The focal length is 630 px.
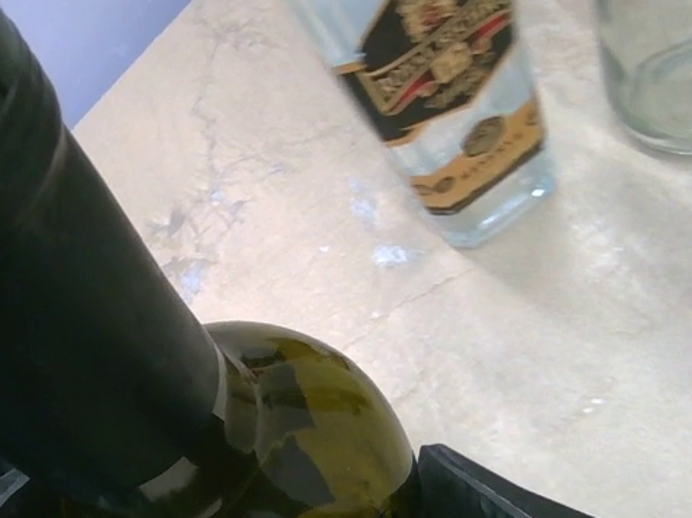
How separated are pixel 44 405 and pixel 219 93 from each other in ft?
1.427

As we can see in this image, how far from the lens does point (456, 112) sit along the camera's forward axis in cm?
24.9

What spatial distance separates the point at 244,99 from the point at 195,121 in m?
0.042

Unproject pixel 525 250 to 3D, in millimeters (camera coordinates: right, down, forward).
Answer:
(85, -3, 320)

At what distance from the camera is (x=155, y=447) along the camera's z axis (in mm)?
77

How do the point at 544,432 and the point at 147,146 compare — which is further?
the point at 147,146

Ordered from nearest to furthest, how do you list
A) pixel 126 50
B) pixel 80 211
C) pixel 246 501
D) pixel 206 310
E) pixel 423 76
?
pixel 80 211
pixel 246 501
pixel 423 76
pixel 206 310
pixel 126 50

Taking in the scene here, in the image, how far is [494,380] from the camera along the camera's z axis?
11.76 inches

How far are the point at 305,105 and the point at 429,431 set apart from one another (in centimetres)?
23.1

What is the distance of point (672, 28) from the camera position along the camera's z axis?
240 millimetres

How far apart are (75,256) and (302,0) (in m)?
0.152

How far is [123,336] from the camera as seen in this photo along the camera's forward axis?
0.067 m

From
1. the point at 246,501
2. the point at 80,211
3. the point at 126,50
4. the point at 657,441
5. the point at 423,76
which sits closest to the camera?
the point at 80,211

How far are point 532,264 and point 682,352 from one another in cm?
7.3

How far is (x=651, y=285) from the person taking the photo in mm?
290

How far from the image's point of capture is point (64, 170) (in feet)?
0.189

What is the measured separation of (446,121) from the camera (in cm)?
24.9

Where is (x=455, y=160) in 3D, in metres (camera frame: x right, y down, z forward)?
(0.043, -0.040, 0.269)

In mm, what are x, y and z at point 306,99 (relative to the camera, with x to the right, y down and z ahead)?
(-28, -105, 427)

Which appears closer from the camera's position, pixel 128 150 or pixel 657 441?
pixel 657 441

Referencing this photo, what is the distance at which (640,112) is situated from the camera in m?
0.292

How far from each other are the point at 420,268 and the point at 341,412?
23.2cm

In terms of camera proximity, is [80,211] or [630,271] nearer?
[80,211]
